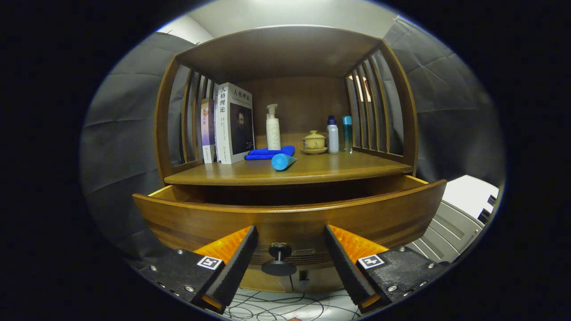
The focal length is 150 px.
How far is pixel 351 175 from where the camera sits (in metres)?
0.220

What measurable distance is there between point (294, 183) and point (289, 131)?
37.4cm

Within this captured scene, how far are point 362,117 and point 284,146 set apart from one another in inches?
12.24

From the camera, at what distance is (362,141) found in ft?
1.469

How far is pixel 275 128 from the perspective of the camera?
1.450 ft

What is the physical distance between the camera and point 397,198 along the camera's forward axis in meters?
0.136

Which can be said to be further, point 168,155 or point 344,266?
point 168,155

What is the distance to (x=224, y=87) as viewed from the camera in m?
0.319

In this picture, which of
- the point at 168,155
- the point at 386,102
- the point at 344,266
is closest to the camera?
the point at 344,266

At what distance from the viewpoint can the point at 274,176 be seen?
232mm

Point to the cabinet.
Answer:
(285, 111)

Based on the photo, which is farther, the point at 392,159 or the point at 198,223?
the point at 392,159

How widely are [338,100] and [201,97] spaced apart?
51.1 centimetres

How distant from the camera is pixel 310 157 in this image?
41.2 centimetres

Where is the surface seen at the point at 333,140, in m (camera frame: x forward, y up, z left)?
(0.428, 0.092, -0.134)

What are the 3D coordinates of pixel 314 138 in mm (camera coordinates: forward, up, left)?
(422, 95, -73)

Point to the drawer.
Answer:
(290, 218)

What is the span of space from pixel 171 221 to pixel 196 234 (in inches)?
1.91

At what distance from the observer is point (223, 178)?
0.772ft
